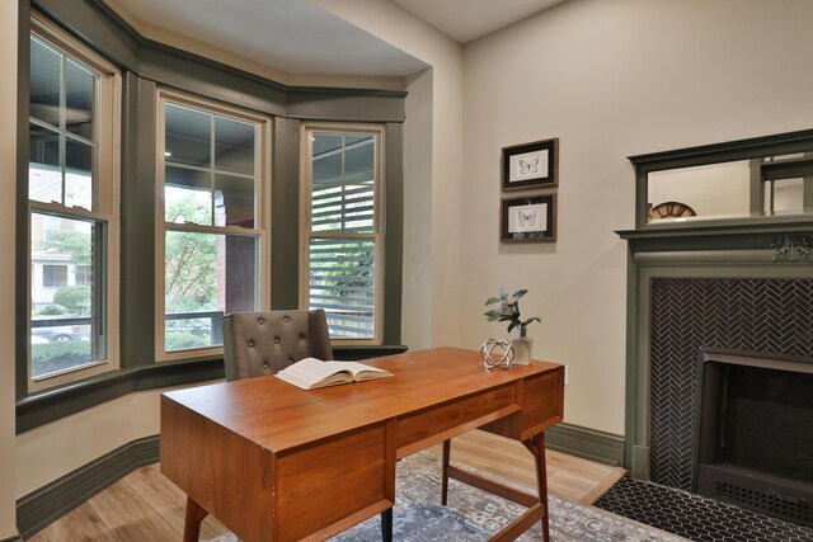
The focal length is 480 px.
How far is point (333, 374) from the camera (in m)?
1.62
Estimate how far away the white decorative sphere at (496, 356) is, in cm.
195.0
